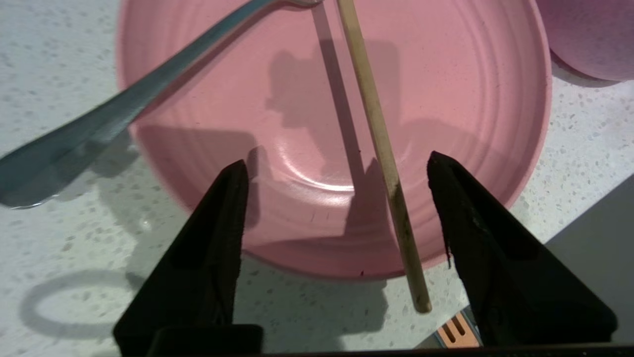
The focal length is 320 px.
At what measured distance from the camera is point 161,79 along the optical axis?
0.138 m

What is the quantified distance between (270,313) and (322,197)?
6.5 centimetres

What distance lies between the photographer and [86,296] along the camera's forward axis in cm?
15.3

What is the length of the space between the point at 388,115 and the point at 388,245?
2.81 inches

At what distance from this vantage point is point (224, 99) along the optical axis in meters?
0.174

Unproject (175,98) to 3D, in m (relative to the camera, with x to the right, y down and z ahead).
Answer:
(-0.072, -0.043, 0.164)

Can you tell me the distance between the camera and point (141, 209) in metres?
0.162

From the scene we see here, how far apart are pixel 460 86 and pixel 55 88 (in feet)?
0.714

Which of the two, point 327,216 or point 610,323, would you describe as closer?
point 610,323

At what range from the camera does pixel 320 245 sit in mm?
159

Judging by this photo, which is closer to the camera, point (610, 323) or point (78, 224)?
point (610, 323)

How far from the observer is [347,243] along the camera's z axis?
0.161 metres

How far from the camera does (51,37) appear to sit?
0.167 meters

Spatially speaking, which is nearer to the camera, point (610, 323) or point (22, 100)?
point (610, 323)

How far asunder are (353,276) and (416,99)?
0.106 m

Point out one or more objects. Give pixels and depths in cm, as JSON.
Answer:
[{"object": "bench", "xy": [60, 258], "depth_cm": 15.3}, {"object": "pink plate", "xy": [445, 98], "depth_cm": 18.3}]

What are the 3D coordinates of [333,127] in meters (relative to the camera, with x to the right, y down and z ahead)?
(0.009, -0.031, 0.180)

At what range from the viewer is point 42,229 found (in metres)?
0.154
